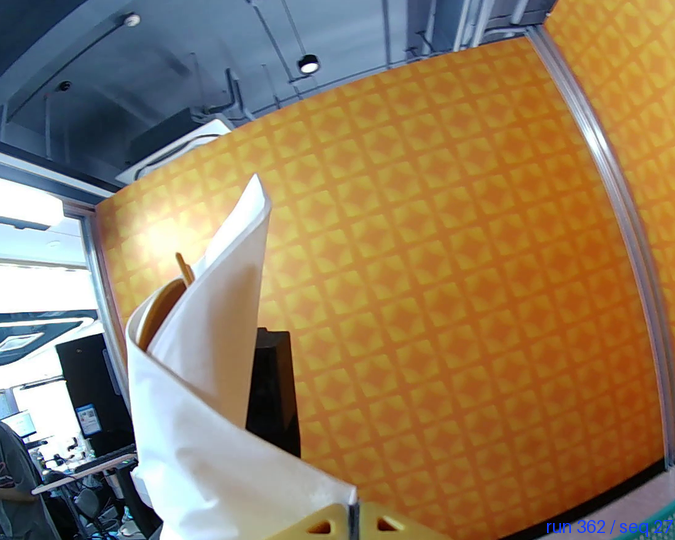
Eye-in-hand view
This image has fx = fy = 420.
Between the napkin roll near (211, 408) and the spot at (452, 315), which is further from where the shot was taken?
the spot at (452, 315)
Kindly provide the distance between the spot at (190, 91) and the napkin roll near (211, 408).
3.486 m
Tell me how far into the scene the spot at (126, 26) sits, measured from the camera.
2.023 m
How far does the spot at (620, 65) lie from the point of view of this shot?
0.477 m
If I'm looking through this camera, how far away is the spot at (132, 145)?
2.625 m
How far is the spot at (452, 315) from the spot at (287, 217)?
0.329 m
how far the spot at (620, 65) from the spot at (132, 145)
2.961 m
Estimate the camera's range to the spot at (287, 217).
0.716 m
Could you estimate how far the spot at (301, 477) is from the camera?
0.094 m
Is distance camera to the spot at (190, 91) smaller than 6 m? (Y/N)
Y
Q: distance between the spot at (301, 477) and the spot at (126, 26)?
2.902 m
